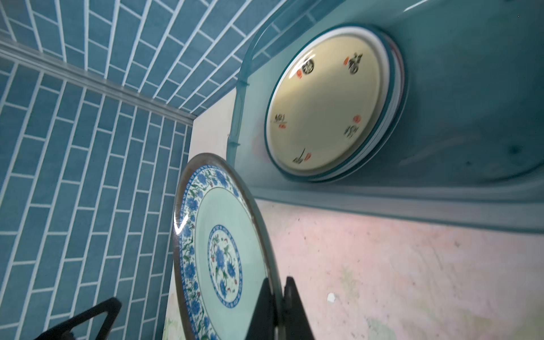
**Estimate the distance from the camera to pixel x=119, y=186.**
58.7 cm

**How far is pixel x=108, y=108 from me, looking through this camera?**
58.4 cm

**Determine the distance from pixel x=394, y=81 to pixel x=108, y=108.**
74.7 cm

**Next: pixel x=289, y=216 or pixel x=500, y=290, which is closer to the camera?**
Pixel x=500, y=290

**For my depth test, please say which of pixel x=345, y=32 and pixel x=394, y=81 is the farther object.**
Pixel x=345, y=32

